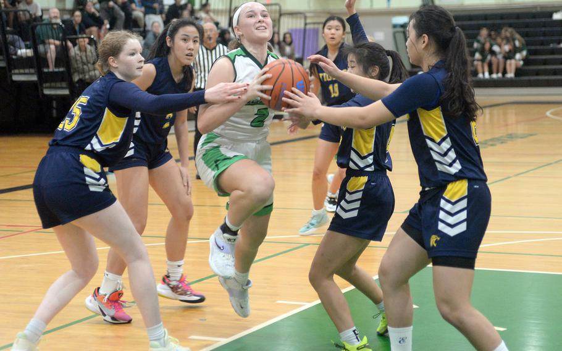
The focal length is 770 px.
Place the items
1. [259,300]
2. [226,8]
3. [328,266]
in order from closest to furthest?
[328,266] < [259,300] < [226,8]

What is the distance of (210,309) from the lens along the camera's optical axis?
4.77m

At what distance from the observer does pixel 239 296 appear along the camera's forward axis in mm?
4324

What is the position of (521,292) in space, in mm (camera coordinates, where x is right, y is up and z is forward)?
(1523, -741, 4879)

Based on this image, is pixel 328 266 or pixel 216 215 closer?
pixel 328 266

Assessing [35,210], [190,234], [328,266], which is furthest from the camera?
[35,210]

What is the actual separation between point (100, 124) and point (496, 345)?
205 centimetres

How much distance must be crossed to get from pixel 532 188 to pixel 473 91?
19.5 ft

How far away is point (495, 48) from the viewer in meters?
23.0

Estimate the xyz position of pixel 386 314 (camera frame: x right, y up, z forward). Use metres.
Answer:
(0.48, -0.63, 3.48)

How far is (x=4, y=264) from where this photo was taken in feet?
19.4

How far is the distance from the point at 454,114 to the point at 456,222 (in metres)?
0.45

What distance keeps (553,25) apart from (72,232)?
22.7 m

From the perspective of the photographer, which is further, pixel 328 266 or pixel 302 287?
pixel 302 287

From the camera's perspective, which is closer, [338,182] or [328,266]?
[328,266]

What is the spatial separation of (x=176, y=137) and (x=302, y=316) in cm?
149

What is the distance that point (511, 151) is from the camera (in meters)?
11.8

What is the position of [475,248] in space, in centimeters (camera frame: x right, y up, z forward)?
(80, -30, 317)

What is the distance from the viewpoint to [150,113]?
359 cm

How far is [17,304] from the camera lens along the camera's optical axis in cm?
485

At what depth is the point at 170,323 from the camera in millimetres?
4508

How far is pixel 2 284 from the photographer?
5.33m

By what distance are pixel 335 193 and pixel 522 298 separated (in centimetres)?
329
